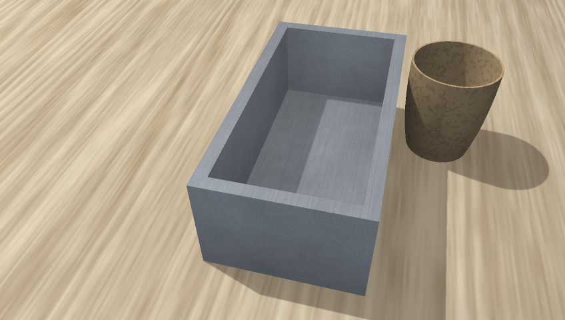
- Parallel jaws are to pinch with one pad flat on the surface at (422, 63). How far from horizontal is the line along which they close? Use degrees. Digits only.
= 1
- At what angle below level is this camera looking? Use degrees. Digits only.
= 43
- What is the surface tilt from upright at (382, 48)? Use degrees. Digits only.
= 0
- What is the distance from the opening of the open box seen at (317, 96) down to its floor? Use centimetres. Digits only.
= 5
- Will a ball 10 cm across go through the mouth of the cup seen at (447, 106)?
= Nope
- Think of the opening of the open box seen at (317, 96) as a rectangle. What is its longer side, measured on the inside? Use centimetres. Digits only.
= 14
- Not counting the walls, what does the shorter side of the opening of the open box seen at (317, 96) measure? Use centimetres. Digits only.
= 7
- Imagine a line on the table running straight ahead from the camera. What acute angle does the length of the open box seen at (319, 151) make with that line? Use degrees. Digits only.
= 16
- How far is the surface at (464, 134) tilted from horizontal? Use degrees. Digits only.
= 84
